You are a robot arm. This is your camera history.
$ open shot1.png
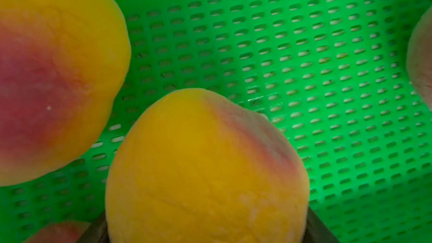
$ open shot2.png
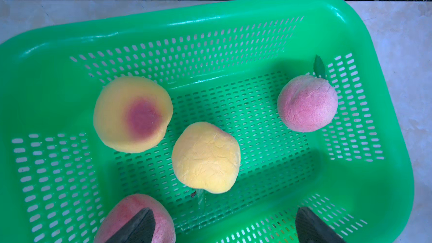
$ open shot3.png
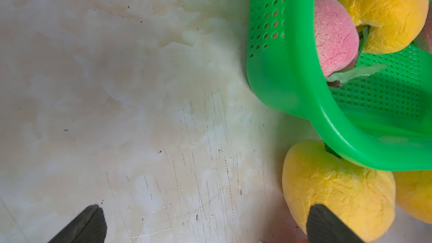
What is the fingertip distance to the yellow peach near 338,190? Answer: Approximately 10.5 cm
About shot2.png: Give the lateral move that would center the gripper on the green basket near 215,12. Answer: 0.7 cm to the left
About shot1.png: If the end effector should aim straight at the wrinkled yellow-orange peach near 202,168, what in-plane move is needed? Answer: 0.0 cm to the left, 3.9 cm up
